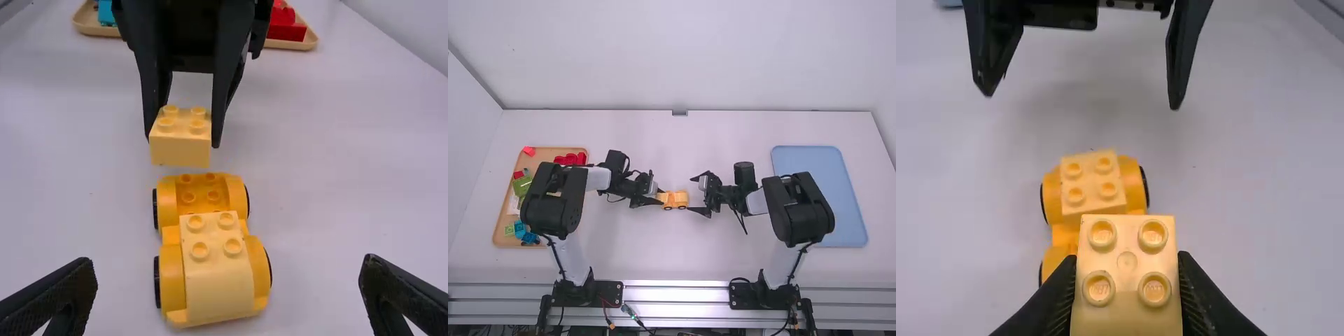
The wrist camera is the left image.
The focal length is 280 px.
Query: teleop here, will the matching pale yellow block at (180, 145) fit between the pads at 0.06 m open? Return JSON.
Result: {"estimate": true}
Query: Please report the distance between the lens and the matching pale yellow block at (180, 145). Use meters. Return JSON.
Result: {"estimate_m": 0.143}
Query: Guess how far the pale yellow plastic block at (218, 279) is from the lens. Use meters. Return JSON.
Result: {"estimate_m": 0.125}
